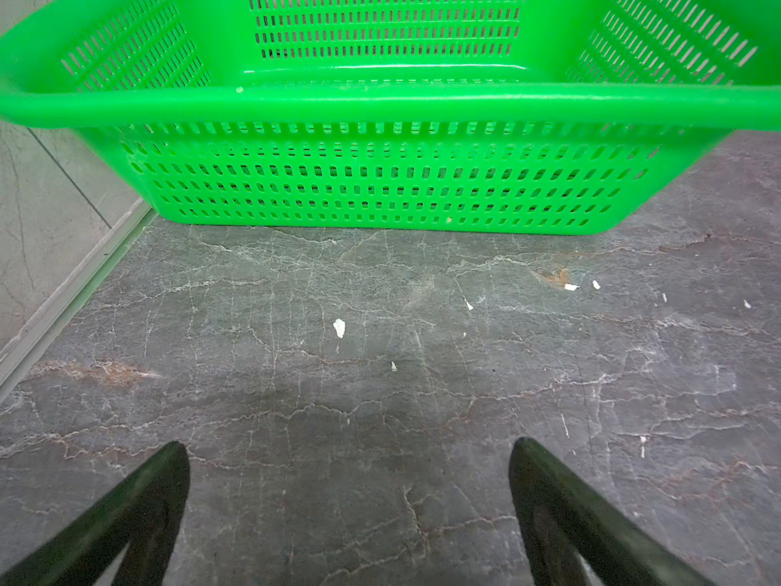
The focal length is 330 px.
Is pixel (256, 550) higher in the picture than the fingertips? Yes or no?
no
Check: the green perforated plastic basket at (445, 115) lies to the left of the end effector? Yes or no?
no
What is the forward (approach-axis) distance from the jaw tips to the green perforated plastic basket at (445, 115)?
6.3 cm
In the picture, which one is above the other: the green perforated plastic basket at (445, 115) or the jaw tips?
the green perforated plastic basket at (445, 115)
